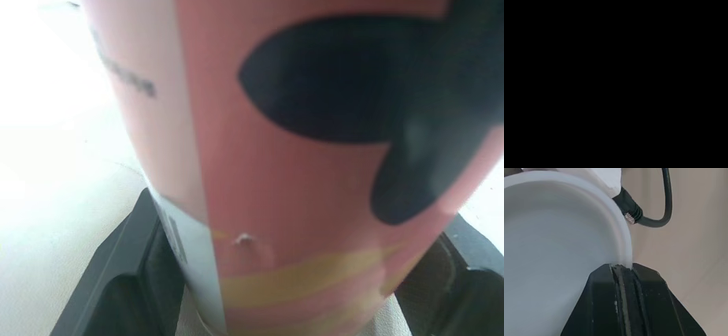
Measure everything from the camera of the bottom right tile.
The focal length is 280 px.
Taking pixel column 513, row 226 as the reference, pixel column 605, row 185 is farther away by 1.0 inches.
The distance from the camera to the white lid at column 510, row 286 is 3.7 inches.
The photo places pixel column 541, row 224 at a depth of 3.7 inches.
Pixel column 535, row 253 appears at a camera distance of 3.8 inches.
